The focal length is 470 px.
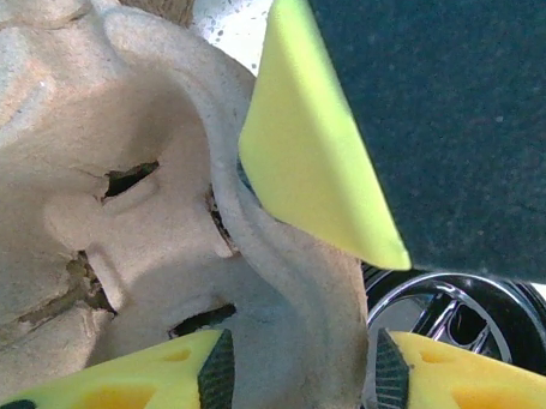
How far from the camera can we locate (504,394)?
6.8cm

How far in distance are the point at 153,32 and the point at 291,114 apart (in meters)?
0.050

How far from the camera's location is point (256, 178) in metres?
0.079

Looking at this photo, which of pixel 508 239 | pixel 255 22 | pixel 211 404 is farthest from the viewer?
pixel 255 22

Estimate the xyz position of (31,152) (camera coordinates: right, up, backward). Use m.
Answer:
(-0.058, 0.012, -0.115)

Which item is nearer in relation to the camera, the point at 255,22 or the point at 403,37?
the point at 403,37

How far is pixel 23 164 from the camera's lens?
11.8cm

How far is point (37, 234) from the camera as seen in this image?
0.139 m

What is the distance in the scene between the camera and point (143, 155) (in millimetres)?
132

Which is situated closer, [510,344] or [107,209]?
[107,209]

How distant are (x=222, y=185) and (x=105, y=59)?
3.9 centimetres

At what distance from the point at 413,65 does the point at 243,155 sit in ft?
0.137

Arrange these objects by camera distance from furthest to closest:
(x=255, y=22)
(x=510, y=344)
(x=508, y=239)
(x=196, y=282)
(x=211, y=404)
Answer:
(x=255, y=22) → (x=510, y=344) → (x=196, y=282) → (x=211, y=404) → (x=508, y=239)

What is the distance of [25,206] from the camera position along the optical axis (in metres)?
0.133

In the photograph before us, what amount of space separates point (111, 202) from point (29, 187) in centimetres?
2.2

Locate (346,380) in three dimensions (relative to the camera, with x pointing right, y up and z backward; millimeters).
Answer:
(14, -34, -91)

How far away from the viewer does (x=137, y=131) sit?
122 mm

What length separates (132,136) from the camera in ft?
0.405

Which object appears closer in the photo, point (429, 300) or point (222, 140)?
point (222, 140)

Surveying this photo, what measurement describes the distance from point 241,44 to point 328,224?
6.40 inches

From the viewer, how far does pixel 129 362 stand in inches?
3.01

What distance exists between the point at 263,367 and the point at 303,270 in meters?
0.034

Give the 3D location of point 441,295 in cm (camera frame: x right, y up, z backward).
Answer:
(6.3, -3.4, -17.4)
